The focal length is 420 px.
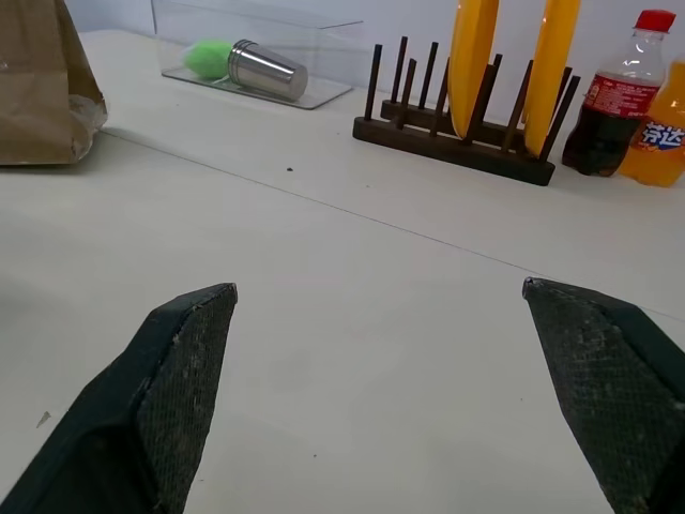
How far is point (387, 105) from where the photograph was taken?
0.527m

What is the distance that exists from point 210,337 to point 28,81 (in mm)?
315

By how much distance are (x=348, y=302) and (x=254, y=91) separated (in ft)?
1.358

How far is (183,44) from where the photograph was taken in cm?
55.5

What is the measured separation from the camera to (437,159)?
436mm

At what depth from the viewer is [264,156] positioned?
1.274 feet

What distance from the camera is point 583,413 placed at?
0.079 metres

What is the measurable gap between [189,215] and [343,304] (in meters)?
0.131

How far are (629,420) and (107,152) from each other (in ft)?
1.292

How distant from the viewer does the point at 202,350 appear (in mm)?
82

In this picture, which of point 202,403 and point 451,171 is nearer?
point 202,403

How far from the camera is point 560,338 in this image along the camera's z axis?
88 millimetres

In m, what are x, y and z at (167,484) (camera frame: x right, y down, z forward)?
(-0.027, 0.036, 0.065)

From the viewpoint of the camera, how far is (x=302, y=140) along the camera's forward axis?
1.433 feet

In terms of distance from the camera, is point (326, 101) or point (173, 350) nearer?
point (173, 350)

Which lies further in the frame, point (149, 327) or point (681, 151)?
point (681, 151)

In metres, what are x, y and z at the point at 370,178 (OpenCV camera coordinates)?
(0.030, -0.070, 0.379)

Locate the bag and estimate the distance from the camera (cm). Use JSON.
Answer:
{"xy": [44, 87], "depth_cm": 29.6}
